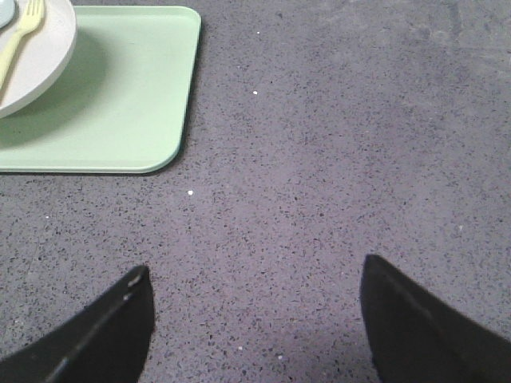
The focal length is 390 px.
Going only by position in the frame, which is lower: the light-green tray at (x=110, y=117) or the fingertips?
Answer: The fingertips.
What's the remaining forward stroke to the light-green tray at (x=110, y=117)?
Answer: 30.6 cm.
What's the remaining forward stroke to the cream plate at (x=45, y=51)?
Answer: 31.8 cm.
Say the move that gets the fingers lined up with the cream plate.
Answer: 21.4 cm left, 5.4 cm up.
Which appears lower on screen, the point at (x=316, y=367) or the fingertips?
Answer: The point at (x=316, y=367).
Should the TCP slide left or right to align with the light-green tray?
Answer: Left.
